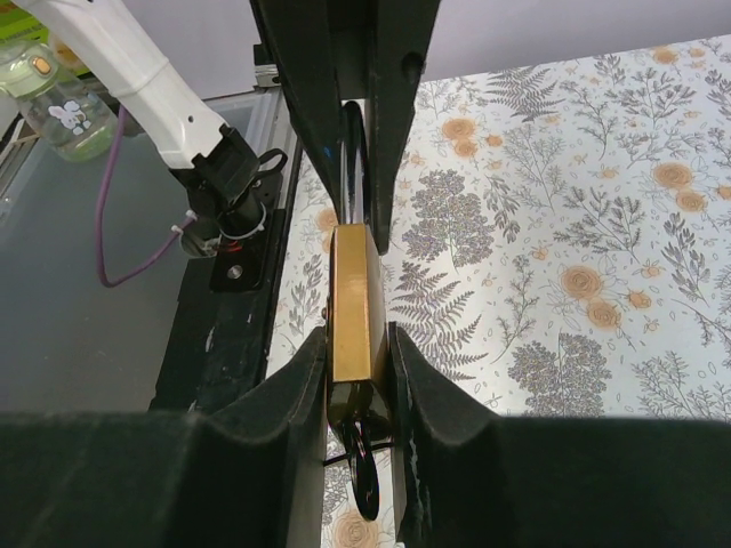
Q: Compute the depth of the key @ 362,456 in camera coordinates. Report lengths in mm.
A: The key @ 362,456 sits about 108 mm away.
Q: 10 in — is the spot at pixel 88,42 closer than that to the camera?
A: no
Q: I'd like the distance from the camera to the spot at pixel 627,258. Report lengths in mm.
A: The camera is 465 mm from the spot at pixel 627,258.
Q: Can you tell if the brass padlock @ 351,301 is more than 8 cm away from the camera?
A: yes
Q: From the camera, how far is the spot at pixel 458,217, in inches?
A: It's about 21.2 in away.
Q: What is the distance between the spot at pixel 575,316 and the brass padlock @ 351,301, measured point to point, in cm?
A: About 39.5 cm, straight-line.
